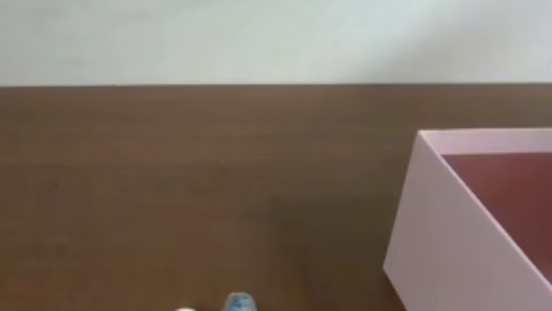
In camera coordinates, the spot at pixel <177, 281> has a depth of 37.2 centimetres.
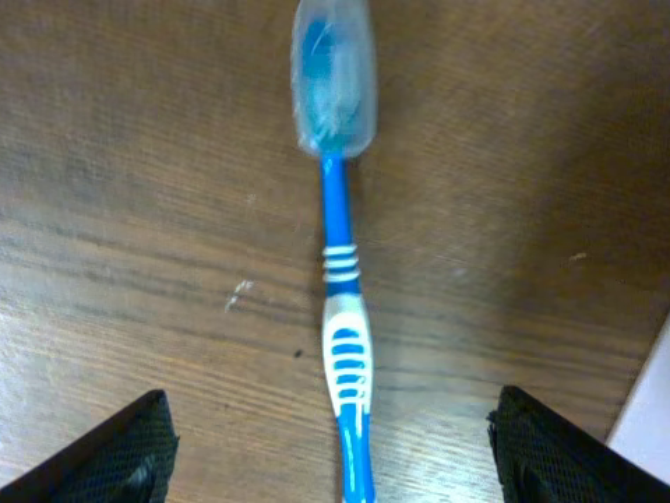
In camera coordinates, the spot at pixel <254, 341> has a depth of 13.7 centimetres.
